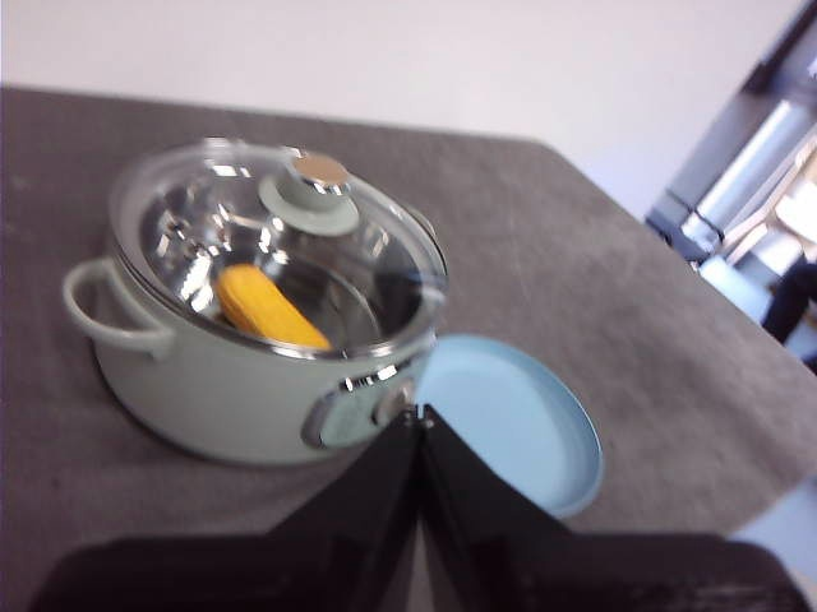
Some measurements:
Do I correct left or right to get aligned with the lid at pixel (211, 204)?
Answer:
left
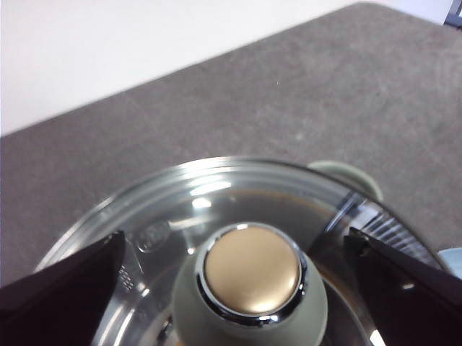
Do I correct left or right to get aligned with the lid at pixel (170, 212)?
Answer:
left
